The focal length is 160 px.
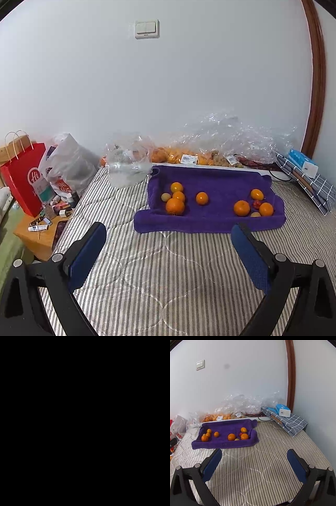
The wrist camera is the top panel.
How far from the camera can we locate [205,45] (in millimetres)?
456

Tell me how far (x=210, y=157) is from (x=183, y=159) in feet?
0.326

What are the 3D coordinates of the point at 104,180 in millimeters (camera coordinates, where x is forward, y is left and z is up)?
(492, 205, -38)

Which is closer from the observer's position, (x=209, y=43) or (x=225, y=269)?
(x=225, y=269)

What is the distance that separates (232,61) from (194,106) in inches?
9.75

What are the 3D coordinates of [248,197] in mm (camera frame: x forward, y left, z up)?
(410, -230, -81)

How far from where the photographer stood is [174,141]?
0.612 metres

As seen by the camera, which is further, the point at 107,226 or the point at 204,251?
the point at 107,226

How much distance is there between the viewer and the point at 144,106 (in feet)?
1.892

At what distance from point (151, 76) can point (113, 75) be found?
0.486ft

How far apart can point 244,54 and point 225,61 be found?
0.314 feet

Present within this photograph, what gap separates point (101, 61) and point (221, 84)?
46.4cm

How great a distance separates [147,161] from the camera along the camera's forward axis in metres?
0.465

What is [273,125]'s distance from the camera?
58.7 cm

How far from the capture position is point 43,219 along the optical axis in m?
0.516

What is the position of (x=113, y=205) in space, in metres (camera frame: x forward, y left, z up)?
(0.396, 0.145, -0.095)

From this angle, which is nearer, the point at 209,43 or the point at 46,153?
the point at 209,43

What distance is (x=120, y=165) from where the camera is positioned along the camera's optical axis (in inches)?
17.23

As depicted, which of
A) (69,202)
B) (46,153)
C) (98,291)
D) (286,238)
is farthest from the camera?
(69,202)

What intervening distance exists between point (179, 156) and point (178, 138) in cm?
7.8

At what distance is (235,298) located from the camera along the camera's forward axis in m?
0.186

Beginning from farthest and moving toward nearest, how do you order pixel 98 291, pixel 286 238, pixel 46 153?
pixel 46 153 → pixel 286 238 → pixel 98 291

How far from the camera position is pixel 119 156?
45.9cm
